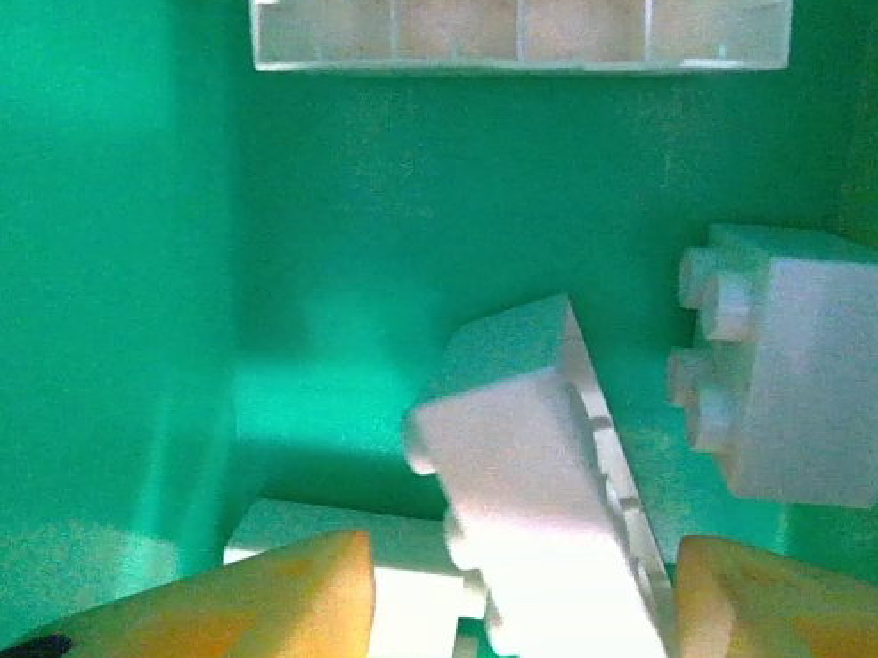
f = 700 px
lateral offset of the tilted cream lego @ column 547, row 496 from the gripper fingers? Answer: Right 0.3cm.
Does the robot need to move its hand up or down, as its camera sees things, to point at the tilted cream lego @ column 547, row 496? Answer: Up.
